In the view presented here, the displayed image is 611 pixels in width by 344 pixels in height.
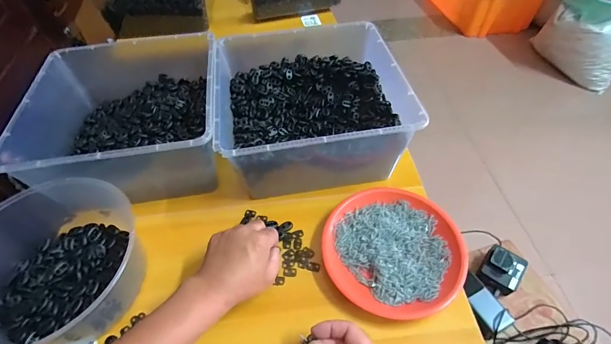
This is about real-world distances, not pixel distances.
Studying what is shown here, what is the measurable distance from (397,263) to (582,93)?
1.605 meters

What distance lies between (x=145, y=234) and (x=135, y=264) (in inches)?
1.84

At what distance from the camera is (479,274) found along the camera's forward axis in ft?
2.463

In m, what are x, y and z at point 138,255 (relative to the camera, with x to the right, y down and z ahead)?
(-0.244, 0.122, 0.490)

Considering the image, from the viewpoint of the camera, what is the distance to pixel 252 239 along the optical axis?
16.49 inches

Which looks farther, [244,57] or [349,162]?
[244,57]

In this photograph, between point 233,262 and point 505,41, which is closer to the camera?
point 233,262

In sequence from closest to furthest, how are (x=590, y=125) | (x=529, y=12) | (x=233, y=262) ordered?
(x=233, y=262) → (x=590, y=125) → (x=529, y=12)

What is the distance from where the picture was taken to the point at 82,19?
1.412 metres

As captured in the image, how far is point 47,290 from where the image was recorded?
0.450 metres

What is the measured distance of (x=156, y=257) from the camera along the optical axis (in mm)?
494

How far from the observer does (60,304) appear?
0.442 metres

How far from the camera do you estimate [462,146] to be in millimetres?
1248

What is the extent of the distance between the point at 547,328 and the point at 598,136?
3.644 feet

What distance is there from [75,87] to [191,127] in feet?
0.794

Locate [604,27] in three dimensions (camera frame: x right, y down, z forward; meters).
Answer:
(1.278, -0.617, 1.439)

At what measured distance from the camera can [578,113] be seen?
1.483 metres

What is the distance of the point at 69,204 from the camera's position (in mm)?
531

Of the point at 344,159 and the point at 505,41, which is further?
the point at 505,41

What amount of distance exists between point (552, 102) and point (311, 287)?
160.7cm

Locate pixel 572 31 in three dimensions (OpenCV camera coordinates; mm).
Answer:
(1163, -612, 1470)

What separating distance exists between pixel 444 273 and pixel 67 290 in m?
0.510

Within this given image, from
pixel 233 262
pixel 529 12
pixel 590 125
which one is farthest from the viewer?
pixel 529 12
